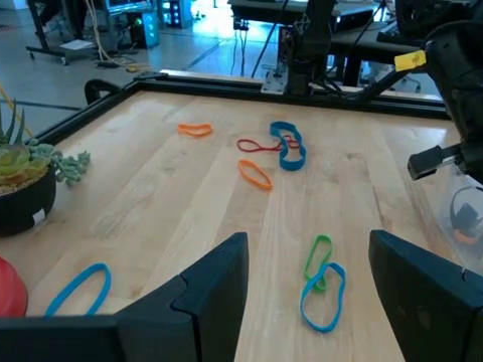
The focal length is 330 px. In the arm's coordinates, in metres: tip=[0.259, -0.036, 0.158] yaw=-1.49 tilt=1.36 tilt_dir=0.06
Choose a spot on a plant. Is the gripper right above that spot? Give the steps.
Plant: pixel (5, 166)
Spot straight below the gripper: below the picture
Offset right in the picture: about -0.260 m
Offset up in the picture: about 0.185 m
Picture right, in the arm's axes = (cos(yaw), sin(yaw)) = (cos(-1.49), sin(-1.49)) = (0.081, -0.997)
Picture up, in the arm's axes = (-sin(yaw), cos(yaw)) = (0.997, 0.081)
Move = offset right * picture right + offset up * picture up = -0.260 * (0.081, -0.997) + 0.185 * (0.997, 0.081) = (0.163, 0.274) m
New position = tip + move = (0.259, -0.036) + (0.163, 0.274) = (0.422, 0.238) m
Distance to move = sqrt(0.163^2 + 0.274^2) = 0.319 m
Lined up (within 0.02 m)? 0.319 >= 0.02, so no
